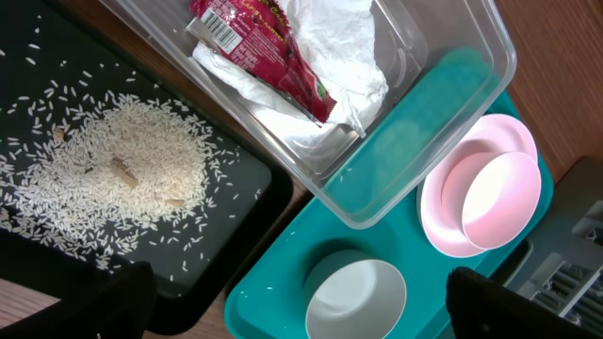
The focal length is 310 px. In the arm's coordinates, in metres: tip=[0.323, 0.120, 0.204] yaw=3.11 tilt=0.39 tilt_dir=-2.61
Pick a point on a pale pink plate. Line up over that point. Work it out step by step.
Pale pink plate: pixel (499, 135)
Spot straight below the gripper: (227, 153)
Offset right in the picture ≈ 0.327 m
Offset up in the picture ≈ 0.008 m
Picture right, in the arm's axes = (cos(yaw), sin(yaw)) = (cos(3.11), sin(3.11)) = (-1.000, 0.032)
Picture up, in the arm's axes = (-sin(yaw), cos(yaw)) = (-0.032, -1.000)
Move = offset right · picture right + offset up · picture up = 0.327 · (-1.000, 0.032) + 0.008 · (-0.032, -1.000) = (-0.327, 0.002) m
Goal = tip + move = (0.323, 0.120) + (-0.327, 0.002) = (-0.004, 0.122) m
Distance to move = √((-0.327)² + 0.002²) = 0.327 m
Lined up to begin with (within 0.02 m)? 0.327 ≥ 0.02, so no
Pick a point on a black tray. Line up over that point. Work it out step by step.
Black tray: pixel (36, 266)
Spot straight below the gripper: (227, 153)
Offset right in the picture ≈ -0.162 m
Offset up in the picture ≈ -0.087 m
Picture right, in the arm's axes = (cos(yaw), sin(yaw)) = (cos(3.11), sin(3.11)) = (-1.000, 0.032)
Picture up, in the arm's axes = (-sin(yaw), cos(yaw)) = (-0.032, -1.000)
Move = offset right · picture right + offset up · picture up = -0.162 · (-1.000, 0.032) + (-0.087) · (-0.032, -1.000) = (0.165, 0.082) m
Goal = tip + move = (0.323, 0.120) + (0.165, 0.082) = (0.488, 0.202) m
Distance to move = √(0.165² + 0.082²) = 0.184 m
Lined up to begin with (within 0.02 m)? 0.184 ≥ 0.02, so no
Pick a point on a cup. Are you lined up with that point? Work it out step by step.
Cup: pixel (354, 287)
Spot straight below the gripper: (227, 153)
Offset right in the picture ≈ 0.142 m
Offset up in the picture ≈ -0.173 m
Picture right, in the arm's axes = (cos(yaw), sin(yaw)) = (cos(3.11), sin(3.11)) = (-1.000, 0.032)
Picture up, in the arm's axes = (-sin(yaw), cos(yaw)) = (-0.032, -1.000)
Move = offset right · picture right + offset up · picture up = 0.142 · (-1.000, 0.032) + (-0.173) · (-0.032, -1.000) = (-0.136, 0.178) m
Goal = tip + move = (0.323, 0.120) + (-0.136, 0.178) = (0.187, 0.298) m
Distance to move = √((-0.136)² + 0.178²) = 0.224 m
Lined up (within 0.02 m)? 0.224 ≥ 0.02, so no
